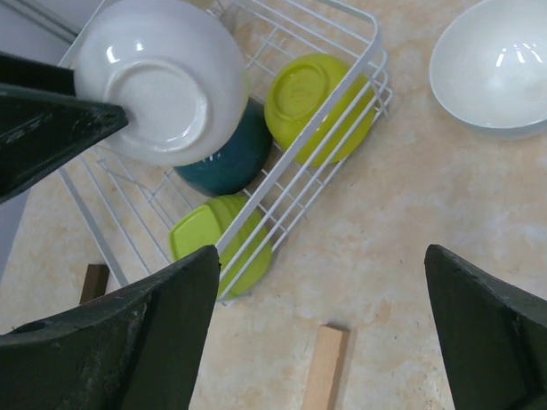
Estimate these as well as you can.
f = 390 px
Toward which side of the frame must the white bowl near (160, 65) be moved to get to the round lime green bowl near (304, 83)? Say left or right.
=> right
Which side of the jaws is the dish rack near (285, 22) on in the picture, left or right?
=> left
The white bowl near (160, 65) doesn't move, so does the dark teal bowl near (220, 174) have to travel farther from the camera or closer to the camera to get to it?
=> closer
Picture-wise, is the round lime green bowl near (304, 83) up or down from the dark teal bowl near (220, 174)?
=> up
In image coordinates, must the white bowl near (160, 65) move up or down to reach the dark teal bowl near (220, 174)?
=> down
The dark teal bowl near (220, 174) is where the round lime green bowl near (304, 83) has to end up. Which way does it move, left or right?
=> left
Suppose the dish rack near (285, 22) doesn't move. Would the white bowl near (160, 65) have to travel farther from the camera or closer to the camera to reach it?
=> farther
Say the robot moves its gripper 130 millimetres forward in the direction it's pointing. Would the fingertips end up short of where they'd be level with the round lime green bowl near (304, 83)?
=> yes
